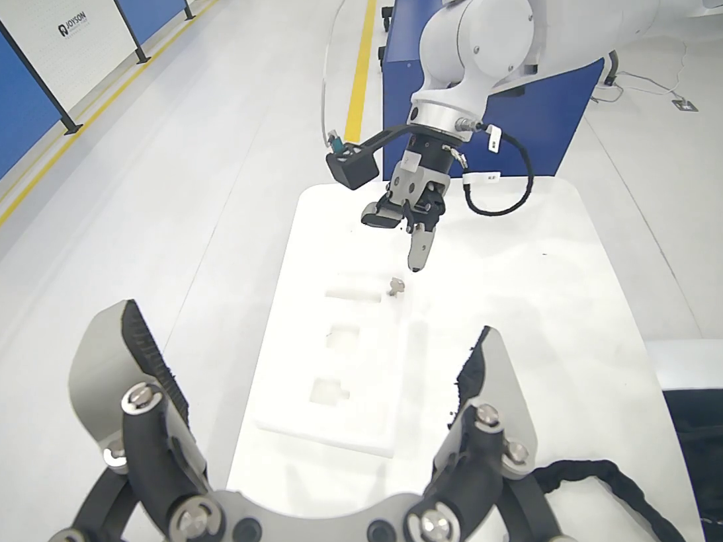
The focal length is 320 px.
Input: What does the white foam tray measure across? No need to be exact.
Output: 20 centimeters
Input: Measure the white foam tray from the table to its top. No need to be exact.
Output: 4 centimeters
